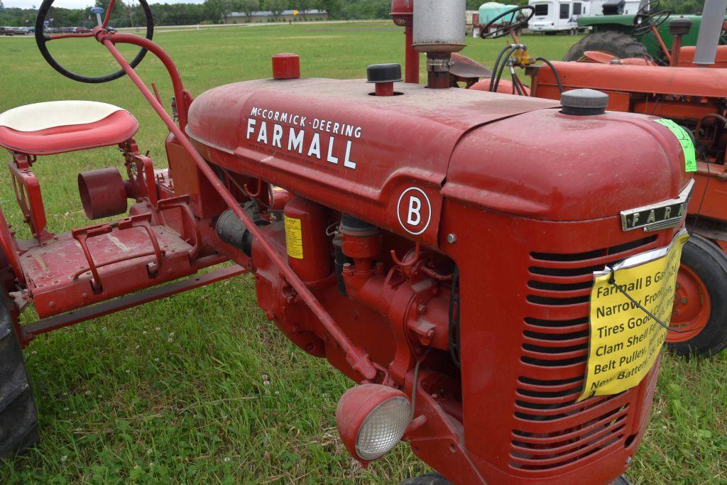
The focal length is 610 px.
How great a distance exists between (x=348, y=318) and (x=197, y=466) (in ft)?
2.80

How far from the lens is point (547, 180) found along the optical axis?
1215 mm

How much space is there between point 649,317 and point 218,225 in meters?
1.76

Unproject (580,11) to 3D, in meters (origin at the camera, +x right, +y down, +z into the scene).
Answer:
(11.58, -12.32, 32.44)

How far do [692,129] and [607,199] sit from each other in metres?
2.75

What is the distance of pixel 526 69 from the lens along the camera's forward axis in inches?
154

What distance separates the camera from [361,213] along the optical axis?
65.2 inches

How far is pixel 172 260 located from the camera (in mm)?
2695

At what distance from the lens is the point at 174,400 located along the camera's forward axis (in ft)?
8.98

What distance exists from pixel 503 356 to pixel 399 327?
349 mm

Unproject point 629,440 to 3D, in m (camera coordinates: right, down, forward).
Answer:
(0.70, 0.53, 1.61)

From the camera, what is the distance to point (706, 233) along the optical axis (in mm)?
3275

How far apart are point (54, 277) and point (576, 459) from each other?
2.11m

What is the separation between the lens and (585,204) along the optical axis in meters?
1.21

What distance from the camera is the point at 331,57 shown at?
20.0 metres

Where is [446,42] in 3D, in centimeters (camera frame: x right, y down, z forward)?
(25, -61, 187)

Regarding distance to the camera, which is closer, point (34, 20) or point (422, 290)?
point (422, 290)

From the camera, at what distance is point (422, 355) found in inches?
67.9

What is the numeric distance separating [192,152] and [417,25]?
952 millimetres

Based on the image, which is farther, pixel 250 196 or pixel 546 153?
pixel 250 196

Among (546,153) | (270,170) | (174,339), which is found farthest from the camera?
(174,339)

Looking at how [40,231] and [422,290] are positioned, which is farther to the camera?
[40,231]

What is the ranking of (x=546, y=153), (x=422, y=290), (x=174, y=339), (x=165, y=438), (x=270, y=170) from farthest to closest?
(x=174, y=339) → (x=165, y=438) → (x=270, y=170) → (x=422, y=290) → (x=546, y=153)
